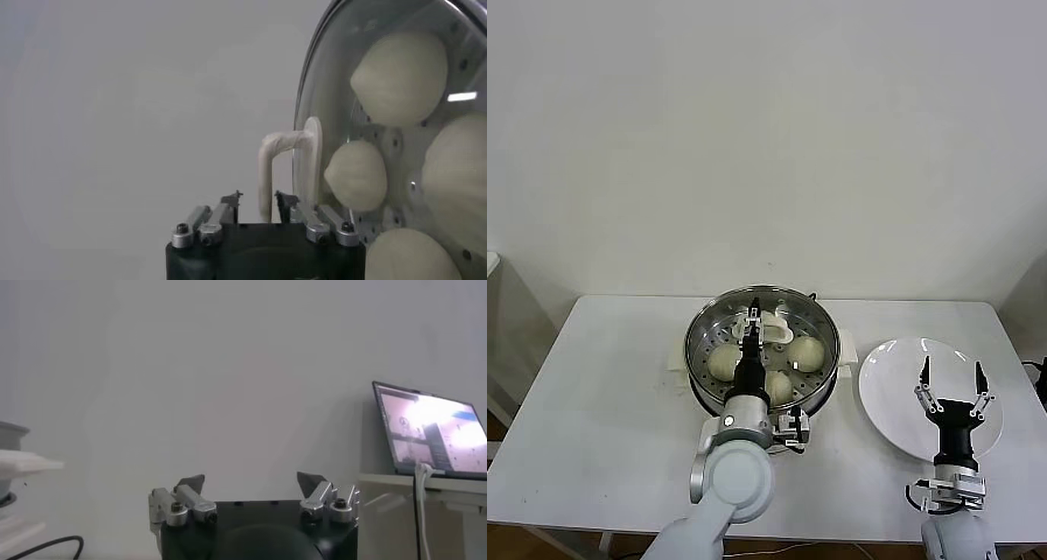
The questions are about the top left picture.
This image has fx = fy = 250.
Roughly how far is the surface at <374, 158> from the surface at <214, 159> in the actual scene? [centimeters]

About 30.1 cm.

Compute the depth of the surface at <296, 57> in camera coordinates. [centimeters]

About 48.1 cm.

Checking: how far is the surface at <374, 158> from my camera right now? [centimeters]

About 25.0 cm.

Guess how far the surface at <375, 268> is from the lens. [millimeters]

About 197 mm.

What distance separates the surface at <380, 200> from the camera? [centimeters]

About 24.5 cm.

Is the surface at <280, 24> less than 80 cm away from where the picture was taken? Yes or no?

Yes.

